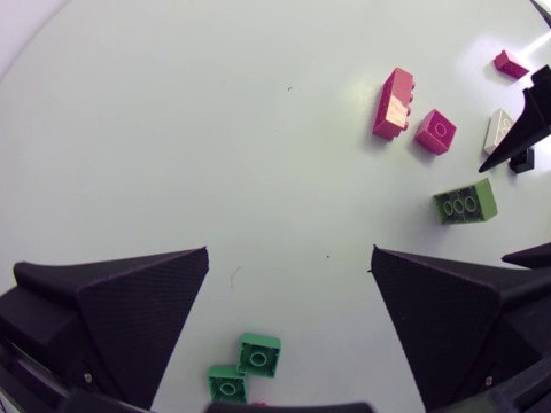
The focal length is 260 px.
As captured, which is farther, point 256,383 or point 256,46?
point 256,46

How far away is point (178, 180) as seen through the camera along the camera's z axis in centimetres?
21.7

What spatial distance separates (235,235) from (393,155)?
158 mm

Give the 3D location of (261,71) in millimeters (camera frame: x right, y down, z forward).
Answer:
(-15, -129, 228)

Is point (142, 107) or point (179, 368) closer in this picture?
point (179, 368)

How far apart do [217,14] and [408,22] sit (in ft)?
0.784

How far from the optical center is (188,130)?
0.728 ft

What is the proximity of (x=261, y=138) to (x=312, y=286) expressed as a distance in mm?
134

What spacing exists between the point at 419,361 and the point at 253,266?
159 mm

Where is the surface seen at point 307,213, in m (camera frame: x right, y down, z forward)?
(0.026, 0.006, 0.216)

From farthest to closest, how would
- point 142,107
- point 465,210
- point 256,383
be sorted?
point 142,107
point 256,383
point 465,210

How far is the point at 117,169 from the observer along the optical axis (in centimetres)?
21.8

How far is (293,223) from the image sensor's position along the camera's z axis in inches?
8.46

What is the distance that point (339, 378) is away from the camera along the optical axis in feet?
0.660

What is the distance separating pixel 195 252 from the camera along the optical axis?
0.101 metres

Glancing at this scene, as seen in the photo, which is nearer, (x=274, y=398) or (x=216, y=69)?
(x=274, y=398)

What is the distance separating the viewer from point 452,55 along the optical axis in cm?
23.6

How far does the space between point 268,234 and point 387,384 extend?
0.197m

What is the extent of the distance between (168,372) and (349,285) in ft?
0.630

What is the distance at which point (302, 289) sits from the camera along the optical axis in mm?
210

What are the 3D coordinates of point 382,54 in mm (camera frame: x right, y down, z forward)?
(117, -165, 232)

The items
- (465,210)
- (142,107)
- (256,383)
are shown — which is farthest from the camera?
(142,107)

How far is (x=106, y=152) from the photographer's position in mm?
220
